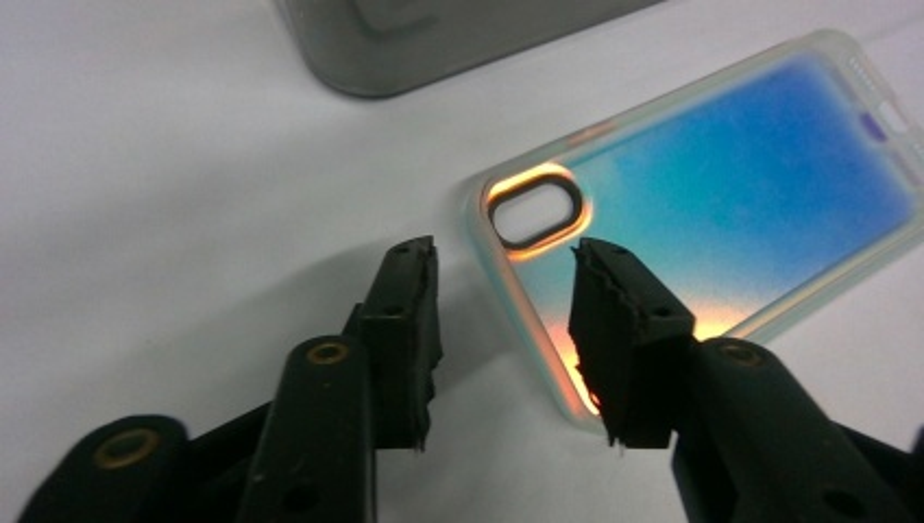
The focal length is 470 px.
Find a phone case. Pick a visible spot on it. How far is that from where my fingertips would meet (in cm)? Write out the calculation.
Where the fingertips would meet: pixel (502, 293), depth ≈ 11.4 cm
Phone case: pixel (748, 179), depth ≈ 14.8 cm
Forward = object depth - fingertip depth = 14.8 - 11.4 = 3.4 cm
Right of the fingertips ≈ 8.0 cm
Down from the fingertips ≈ -3.3 cm
Distance = √(forward² + right² + down²) = √(3.4² + 8.0² + (-3.3)²) = 9.3 cm
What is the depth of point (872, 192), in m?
0.154
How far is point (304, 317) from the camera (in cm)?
12.0
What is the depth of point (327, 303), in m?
0.122
